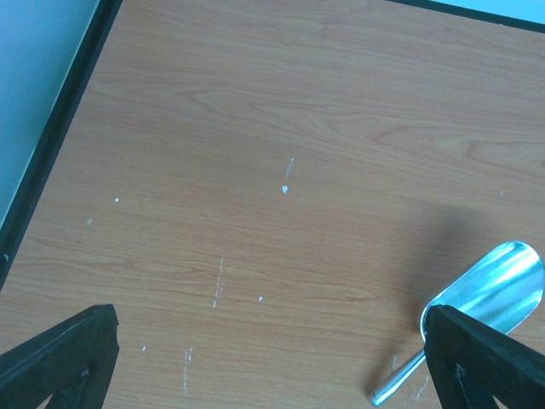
Operator: Right or left: which way to slide the gripper toward the metal scoop at (500, 290)?
Robot: For the metal scoop at (500, 290), it's right.
Operator: Report the distance the metal scoop at (500, 290) lies ahead of the fingertips along the gripper's heading. Use centimetres.
Robot: Approximately 14.7 cm.
